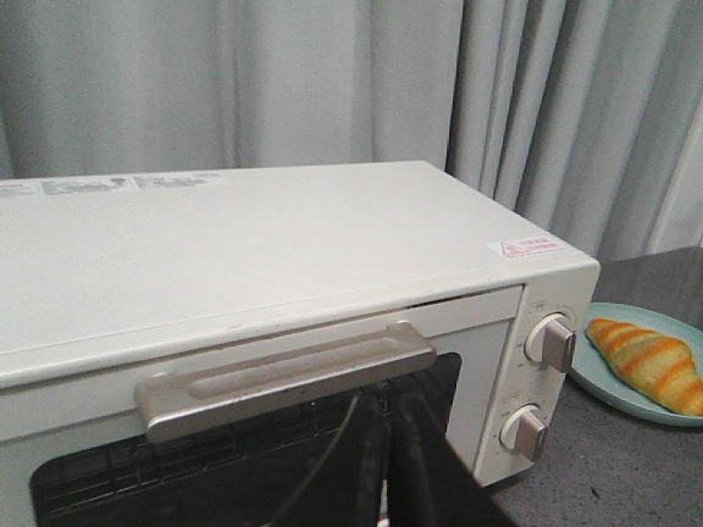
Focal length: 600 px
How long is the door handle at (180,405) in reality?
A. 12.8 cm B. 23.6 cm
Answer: A
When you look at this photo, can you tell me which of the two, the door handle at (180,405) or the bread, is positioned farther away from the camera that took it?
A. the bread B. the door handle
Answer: A
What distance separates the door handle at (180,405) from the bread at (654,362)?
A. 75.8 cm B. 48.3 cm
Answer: B
